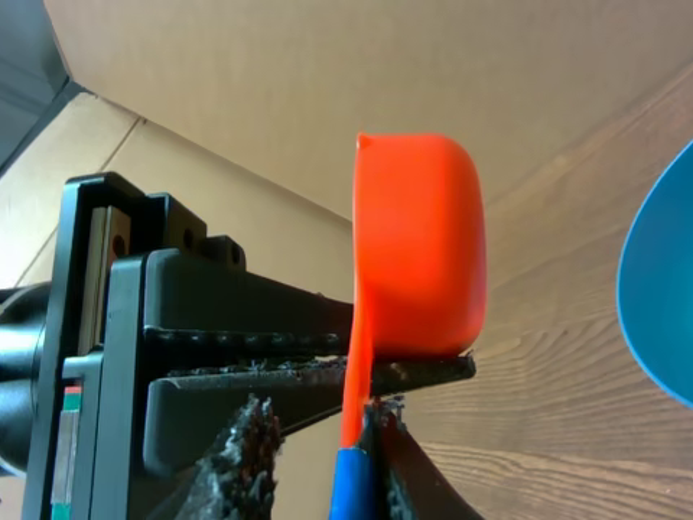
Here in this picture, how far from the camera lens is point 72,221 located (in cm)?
11.8

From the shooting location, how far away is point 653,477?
1.043 ft

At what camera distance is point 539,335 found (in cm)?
49.4

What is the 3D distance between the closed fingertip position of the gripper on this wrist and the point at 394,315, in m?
0.028

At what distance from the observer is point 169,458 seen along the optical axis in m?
0.097

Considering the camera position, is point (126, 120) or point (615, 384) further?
point (126, 120)

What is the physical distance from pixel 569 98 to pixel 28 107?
2.231m

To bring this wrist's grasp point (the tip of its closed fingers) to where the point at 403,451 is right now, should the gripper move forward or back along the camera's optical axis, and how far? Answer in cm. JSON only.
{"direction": "back", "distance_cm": 2.3}

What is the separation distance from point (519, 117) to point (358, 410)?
573 mm

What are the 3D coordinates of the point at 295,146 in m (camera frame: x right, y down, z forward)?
(-0.084, -0.184, 0.756)

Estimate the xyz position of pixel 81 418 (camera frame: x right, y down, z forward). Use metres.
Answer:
(-0.059, 0.035, 0.102)

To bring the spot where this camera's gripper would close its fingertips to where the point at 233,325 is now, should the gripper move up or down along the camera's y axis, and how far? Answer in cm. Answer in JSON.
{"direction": "up", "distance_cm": 1.9}

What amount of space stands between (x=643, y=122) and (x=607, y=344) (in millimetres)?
234

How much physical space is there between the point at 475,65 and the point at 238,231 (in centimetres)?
54.0

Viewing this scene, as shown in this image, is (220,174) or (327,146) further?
(220,174)

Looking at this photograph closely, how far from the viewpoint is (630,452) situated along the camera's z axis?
1.119ft

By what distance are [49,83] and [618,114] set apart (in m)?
2.200

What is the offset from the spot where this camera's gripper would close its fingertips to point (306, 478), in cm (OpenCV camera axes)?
(-7.2, 38.1, 79.3)

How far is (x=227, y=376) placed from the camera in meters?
0.104

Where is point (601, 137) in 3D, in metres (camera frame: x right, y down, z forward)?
(0.285, -0.137, 0.535)

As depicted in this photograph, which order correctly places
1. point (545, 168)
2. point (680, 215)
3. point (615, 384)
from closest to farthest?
point (680, 215)
point (615, 384)
point (545, 168)

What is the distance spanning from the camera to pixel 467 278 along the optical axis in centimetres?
10.4

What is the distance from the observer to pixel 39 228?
0.805 metres

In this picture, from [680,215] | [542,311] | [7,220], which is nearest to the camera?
[680,215]

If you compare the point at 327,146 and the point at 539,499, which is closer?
the point at 539,499

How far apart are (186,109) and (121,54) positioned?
12.1 centimetres

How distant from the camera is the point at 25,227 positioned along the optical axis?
0.800 metres
